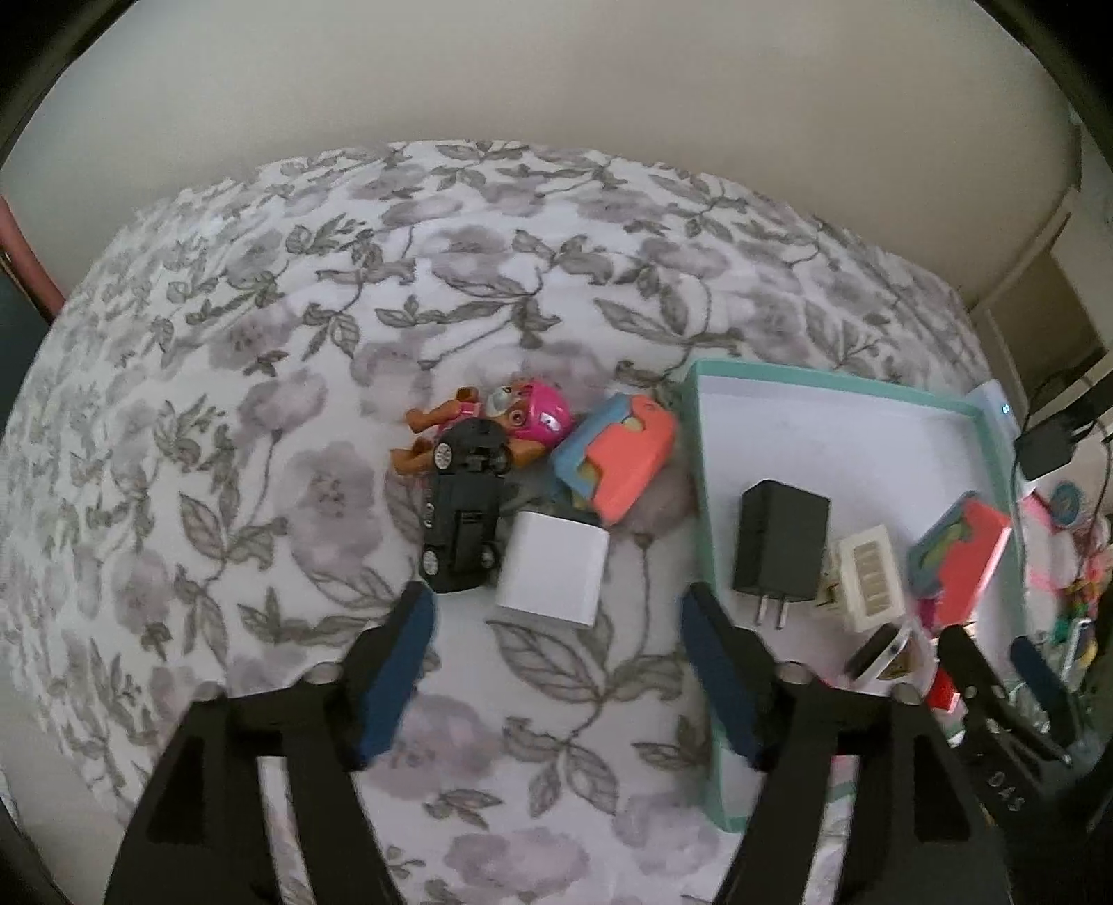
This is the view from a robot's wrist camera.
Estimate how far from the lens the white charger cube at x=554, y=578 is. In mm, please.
That's 168 mm.
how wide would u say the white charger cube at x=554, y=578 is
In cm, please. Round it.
Around 4 cm, I'd say.
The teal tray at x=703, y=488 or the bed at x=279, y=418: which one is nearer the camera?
The teal tray is closer to the camera.
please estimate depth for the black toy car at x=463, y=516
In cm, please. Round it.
Around 17 cm.
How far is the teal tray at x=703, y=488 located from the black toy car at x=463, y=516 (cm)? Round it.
Close to 10 cm.
